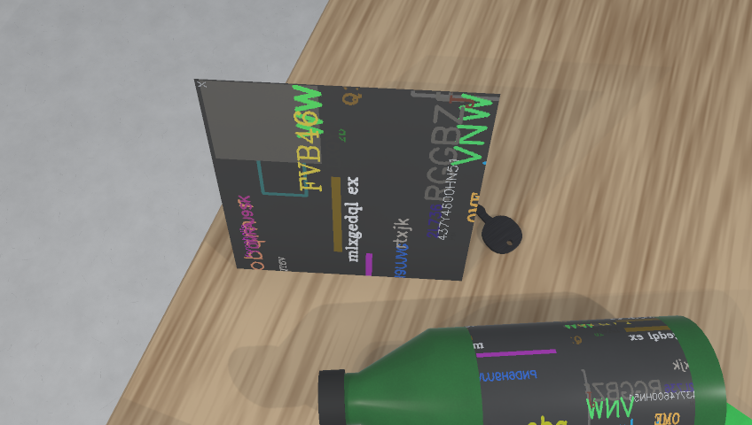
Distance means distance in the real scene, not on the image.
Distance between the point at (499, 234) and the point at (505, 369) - 0.114 meters
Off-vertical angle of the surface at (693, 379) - 83 degrees
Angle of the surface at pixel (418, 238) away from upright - 22 degrees
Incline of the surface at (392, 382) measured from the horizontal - 31 degrees
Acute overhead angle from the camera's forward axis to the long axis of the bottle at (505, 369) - 87 degrees
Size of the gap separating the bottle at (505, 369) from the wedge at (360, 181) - 0.043 meters
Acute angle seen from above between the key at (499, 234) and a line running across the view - 53 degrees
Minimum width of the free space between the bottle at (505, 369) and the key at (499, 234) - 0.057 meters
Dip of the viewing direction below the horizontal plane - 67 degrees
